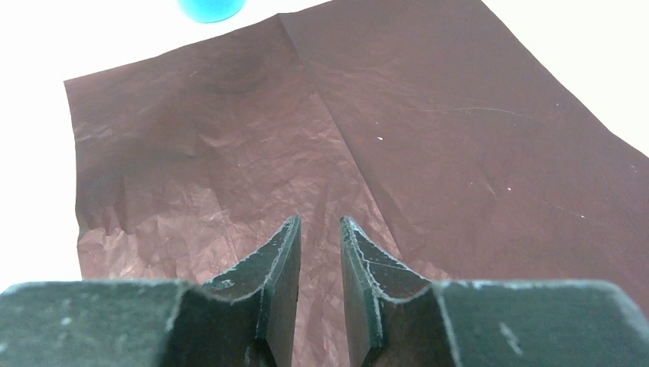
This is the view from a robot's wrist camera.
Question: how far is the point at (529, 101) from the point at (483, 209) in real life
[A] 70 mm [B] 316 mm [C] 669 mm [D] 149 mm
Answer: D

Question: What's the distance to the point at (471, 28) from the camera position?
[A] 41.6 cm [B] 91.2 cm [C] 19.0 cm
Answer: A

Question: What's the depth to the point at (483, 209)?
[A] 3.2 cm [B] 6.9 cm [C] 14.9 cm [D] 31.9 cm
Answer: D

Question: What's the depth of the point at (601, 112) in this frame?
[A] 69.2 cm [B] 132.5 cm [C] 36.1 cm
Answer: C

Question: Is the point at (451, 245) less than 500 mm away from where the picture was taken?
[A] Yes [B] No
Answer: A

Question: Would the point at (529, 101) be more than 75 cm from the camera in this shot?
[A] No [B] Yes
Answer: A

